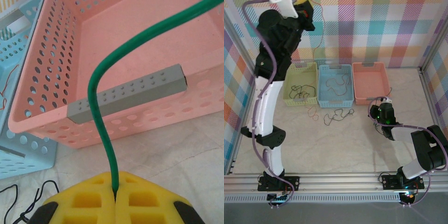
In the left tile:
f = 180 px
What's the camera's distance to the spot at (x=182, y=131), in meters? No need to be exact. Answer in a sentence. From the lens, the spot at (x=182, y=131) is about 0.17 m away.
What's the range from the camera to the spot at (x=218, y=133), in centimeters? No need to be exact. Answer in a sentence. Seen from the camera, the spot at (x=218, y=133) lies at a depth of 15 cm.
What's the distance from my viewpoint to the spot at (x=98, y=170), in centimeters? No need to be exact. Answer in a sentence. The distance between the lens and the spot at (x=98, y=170) is 19 cm.
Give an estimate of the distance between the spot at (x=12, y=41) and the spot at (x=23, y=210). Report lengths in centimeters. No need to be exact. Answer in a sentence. The spot at (x=12, y=41) and the spot at (x=23, y=210) are 32 cm apart.
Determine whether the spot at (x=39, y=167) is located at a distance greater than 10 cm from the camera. yes
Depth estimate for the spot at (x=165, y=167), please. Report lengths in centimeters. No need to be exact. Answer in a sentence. Seen from the camera, the spot at (x=165, y=167) lies at a depth of 16 cm.
